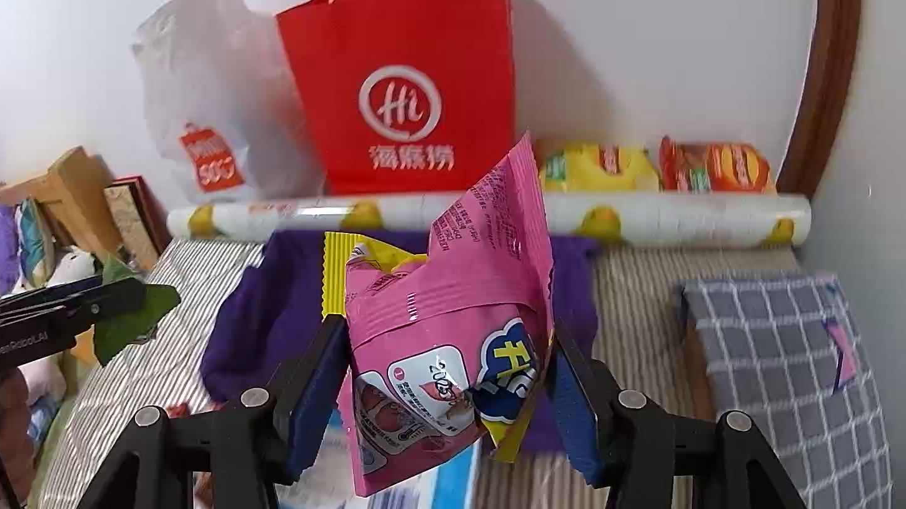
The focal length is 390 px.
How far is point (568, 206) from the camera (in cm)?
36.9
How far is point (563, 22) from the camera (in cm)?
39.8
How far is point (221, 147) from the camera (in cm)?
40.4
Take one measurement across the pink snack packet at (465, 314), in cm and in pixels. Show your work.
True size ≈ 5.4 cm
Edges: (346, 316), (551, 314)
Apparent size = √((551 - 346)² + (316 - 314)²) = 205 px
